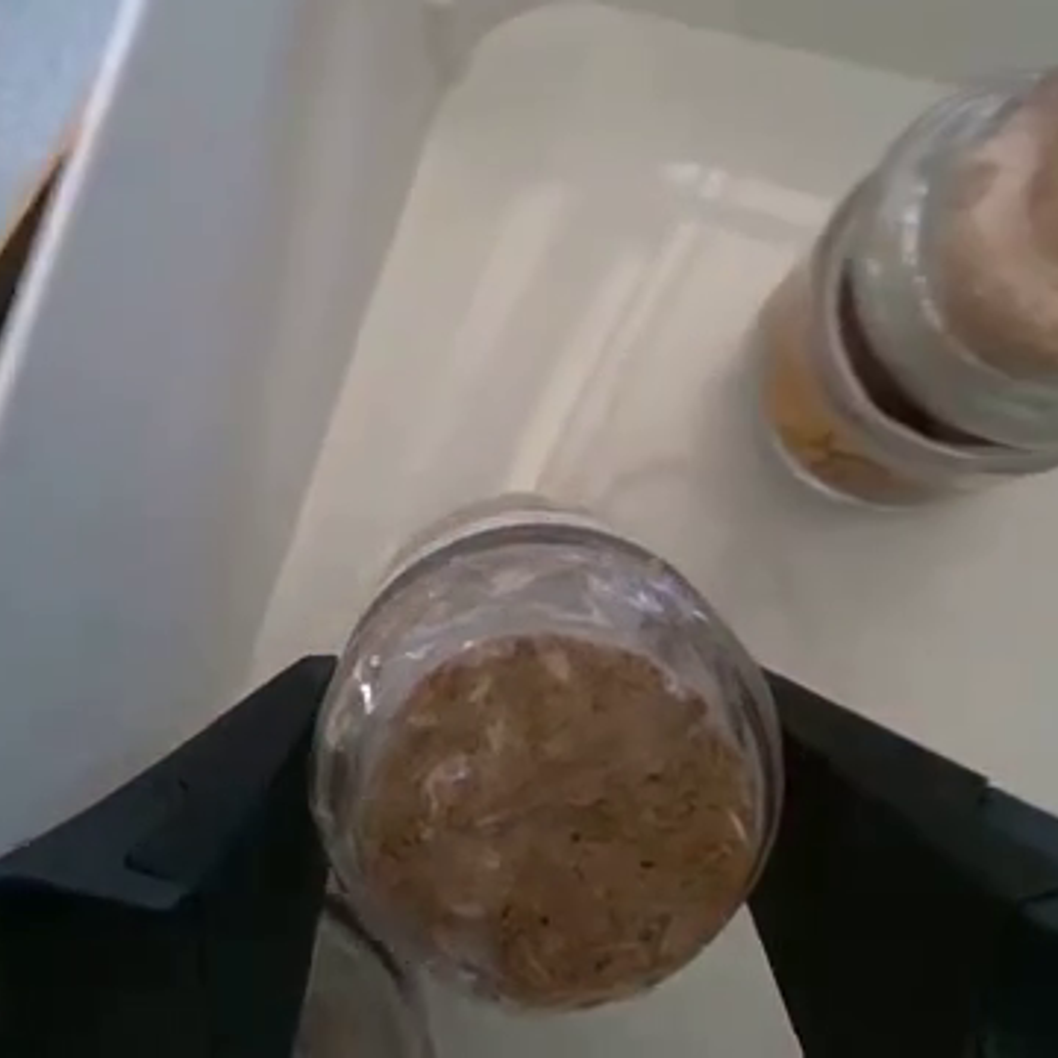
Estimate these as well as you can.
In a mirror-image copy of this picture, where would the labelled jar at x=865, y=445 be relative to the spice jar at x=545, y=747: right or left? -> left
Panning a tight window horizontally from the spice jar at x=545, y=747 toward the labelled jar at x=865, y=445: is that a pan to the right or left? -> right
